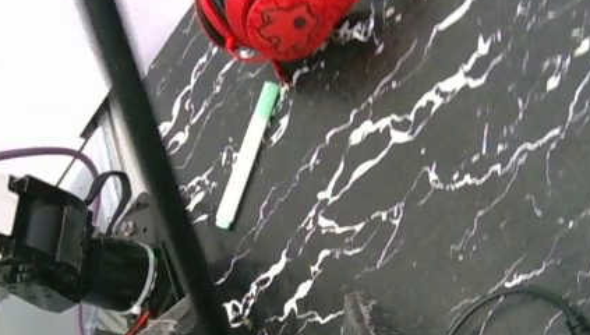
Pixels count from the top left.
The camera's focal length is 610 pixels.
1. camera to pixel <525, 161> distance pls
In centimeters, please.
31.2 centimetres
2. Distance between pixel <84, 239> and pixel <112, 246> please
In centimeters, please.
3.1 centimetres
3. Tell me the distance from the camera to pixel <288, 314>. In centimeters, please.
39.5 centimetres
4. Please report the distance between the lens and pixel <137, 14>. In centimeters, please.
70.3 centimetres
